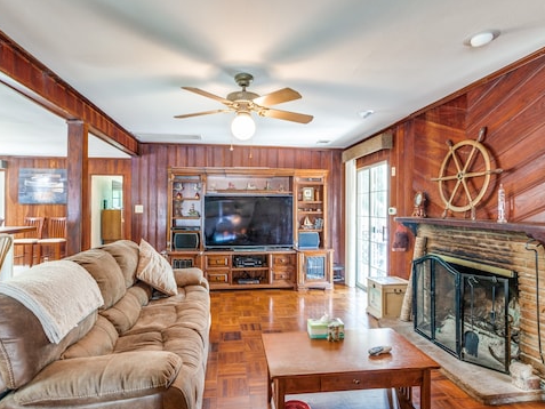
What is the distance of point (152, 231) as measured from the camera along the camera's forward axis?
17.5 feet

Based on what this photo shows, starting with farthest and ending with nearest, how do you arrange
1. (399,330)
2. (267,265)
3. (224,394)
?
(267,265) → (399,330) → (224,394)

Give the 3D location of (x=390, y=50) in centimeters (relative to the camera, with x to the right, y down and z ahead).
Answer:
(78, -102, 222)

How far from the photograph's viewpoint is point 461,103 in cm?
303

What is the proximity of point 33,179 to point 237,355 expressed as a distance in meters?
5.71

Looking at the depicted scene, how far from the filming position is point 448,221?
2834mm

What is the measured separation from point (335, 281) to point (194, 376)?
4338mm

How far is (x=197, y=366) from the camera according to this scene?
5.78ft

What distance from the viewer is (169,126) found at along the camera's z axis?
13.7 feet

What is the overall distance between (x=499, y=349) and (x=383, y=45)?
7.50 ft

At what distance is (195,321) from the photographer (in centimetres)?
233

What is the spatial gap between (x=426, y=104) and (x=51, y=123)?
4299mm

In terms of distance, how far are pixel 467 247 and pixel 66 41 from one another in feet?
11.0

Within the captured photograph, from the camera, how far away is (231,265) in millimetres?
5033

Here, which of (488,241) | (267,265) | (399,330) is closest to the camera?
(488,241)

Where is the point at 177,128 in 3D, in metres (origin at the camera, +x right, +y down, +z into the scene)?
(-1.25, -0.99, 4.29)

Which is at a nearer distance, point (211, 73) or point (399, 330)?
point (211, 73)

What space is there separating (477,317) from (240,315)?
93.0 inches

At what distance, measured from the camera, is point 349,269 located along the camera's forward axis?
5.54 metres

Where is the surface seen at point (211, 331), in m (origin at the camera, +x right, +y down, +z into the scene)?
(-0.62, 1.29, 3.35)

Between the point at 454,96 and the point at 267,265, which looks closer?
the point at 454,96

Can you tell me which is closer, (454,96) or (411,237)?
(454,96)

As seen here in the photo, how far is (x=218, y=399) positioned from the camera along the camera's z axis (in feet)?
7.18
